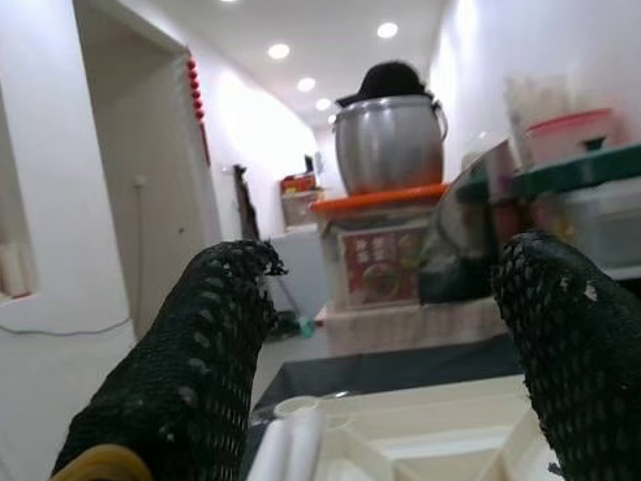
the camera and pixel (562, 355) more than 12 centimetres apart?
a. No
b. Yes
Answer: a
Give me the depth of the steel pot located at (390, 142).
a. 289.0 centimetres
b. 137.3 centimetres
Answer: b
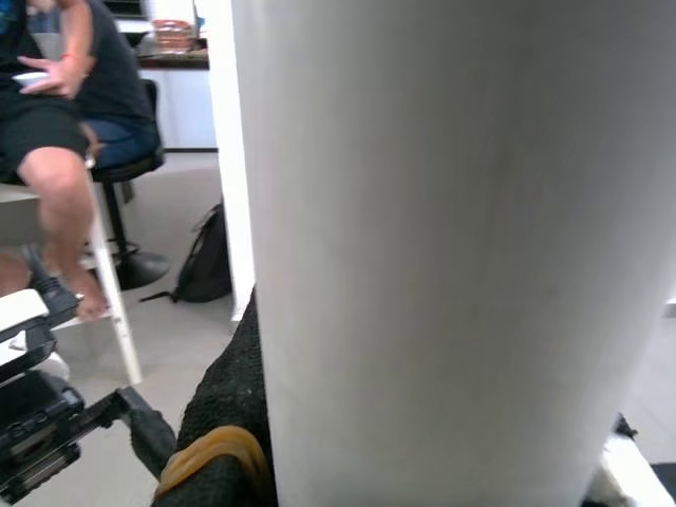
the camera and the leg located at (453, 243) more than 7 centimetres apart?
a. Yes
b. No
Answer: b
Give me the depth of pixel (490, 468).
a. 6.9 centimetres
b. 3.2 centimetres
Answer: a
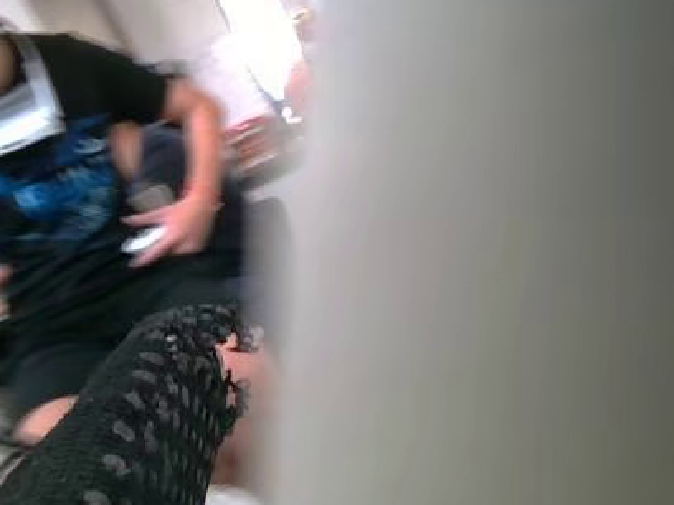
the camera and the seated person located at (23, 213) more than 200 centimetres apart?
a. No
b. Yes
Answer: a
Give me the depth of pixel (362, 76).
a. 20.1 centimetres
b. 32.7 centimetres
c. 7.6 centimetres
d. 12.3 centimetres
Answer: c
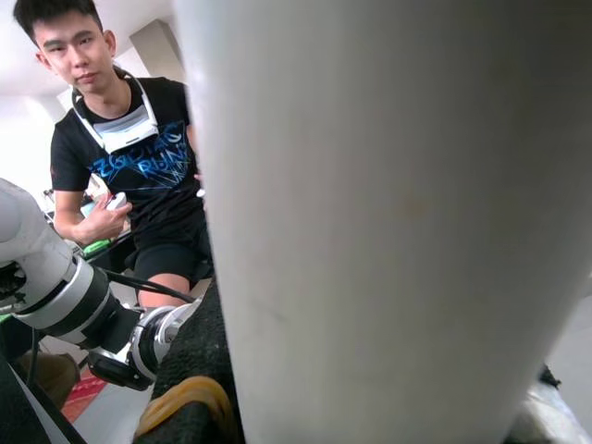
the camera and the person located at (129, 167) more than 200 centimetres apart?
a. Yes
b. No
Answer: b
Give me the depth of pixel (129, 99).
a. 107.7 centimetres
b. 205.5 centimetres
c. 392.3 centimetres
d. 56.4 centimetres
Answer: a
